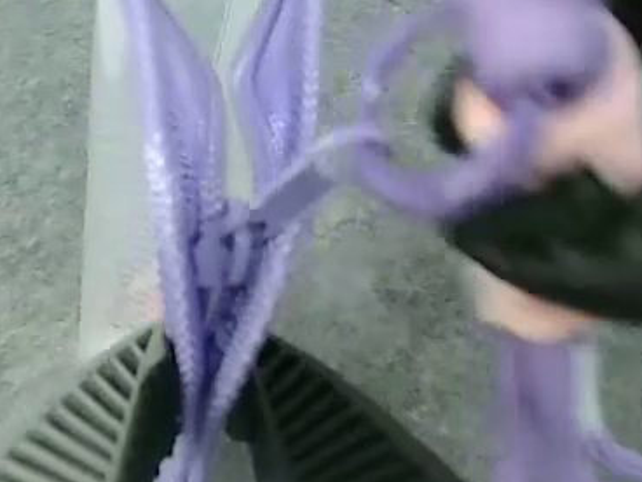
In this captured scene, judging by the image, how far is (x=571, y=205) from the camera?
0.08m

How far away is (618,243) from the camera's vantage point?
0.08m

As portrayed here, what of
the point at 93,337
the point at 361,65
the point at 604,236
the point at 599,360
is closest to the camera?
the point at 604,236

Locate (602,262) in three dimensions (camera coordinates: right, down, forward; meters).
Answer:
(0.027, 0.002, 0.081)

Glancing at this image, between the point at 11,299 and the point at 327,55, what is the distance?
0.701 ft

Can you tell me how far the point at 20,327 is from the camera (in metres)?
0.33

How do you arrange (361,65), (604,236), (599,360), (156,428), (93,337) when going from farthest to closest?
1. (361,65)
2. (93,337)
3. (599,360)
4. (156,428)
5. (604,236)

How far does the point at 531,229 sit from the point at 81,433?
0.186ft

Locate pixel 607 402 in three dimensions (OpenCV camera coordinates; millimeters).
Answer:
(99, 56, 287)

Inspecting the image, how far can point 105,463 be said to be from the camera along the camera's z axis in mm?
90

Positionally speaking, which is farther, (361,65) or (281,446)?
(361,65)

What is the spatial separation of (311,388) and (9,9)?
0.47 metres

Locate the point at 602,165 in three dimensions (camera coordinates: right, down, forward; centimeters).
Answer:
(2.8, -0.8, 8.1)

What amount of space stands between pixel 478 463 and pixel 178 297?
0.19 m

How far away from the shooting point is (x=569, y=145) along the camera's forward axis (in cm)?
8.0

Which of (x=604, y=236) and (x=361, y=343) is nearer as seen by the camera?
(x=604, y=236)

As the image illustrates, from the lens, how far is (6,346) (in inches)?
12.72

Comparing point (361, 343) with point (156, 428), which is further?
point (361, 343)

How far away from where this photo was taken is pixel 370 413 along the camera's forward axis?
0.11 metres

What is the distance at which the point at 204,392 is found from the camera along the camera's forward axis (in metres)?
0.12

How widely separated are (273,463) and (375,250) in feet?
0.80

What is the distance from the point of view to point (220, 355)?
0.388ft

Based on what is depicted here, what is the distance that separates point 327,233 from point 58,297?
0.399 ft
